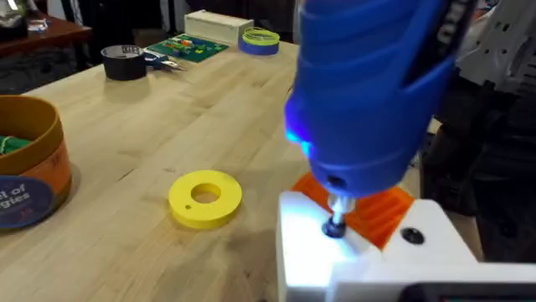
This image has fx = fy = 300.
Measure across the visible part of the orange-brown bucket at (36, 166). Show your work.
Actual size ≈ 14.3 cm
Edges: (35, 98), (35, 221)
Size in pixels = 221 − 98 = 123 px
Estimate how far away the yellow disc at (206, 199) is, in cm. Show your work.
Actual size ≈ 8.5 cm
Edges: (168, 199), (240, 199)
Size in pixels = 240 − 168 = 72 px
Depth = focal length × actual size / size in pixels = 300 × 8.5 / 72 = 35.4 cm
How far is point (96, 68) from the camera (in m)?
0.677
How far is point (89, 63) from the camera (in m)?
2.496
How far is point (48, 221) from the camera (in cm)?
33.7
